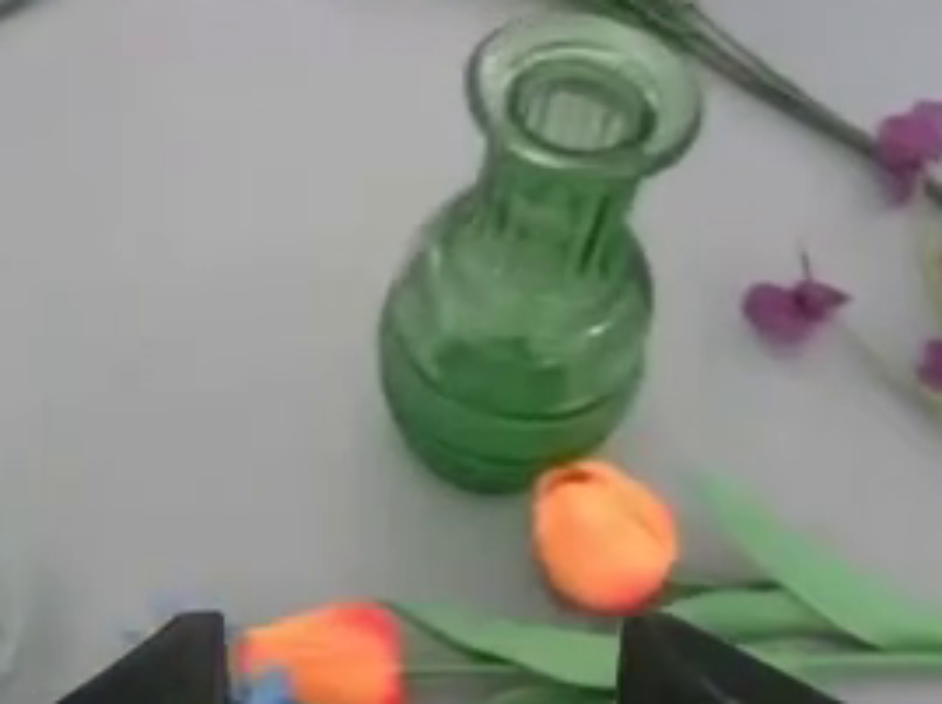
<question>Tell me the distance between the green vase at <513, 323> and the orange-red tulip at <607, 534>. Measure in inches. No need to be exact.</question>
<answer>3 inches</answer>
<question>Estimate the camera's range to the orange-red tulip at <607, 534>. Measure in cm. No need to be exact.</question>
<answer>30 centimeters</answer>
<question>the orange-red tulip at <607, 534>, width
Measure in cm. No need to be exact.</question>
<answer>4 centimeters</answer>
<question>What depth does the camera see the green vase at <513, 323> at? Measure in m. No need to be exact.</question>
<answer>0.27 meters</answer>
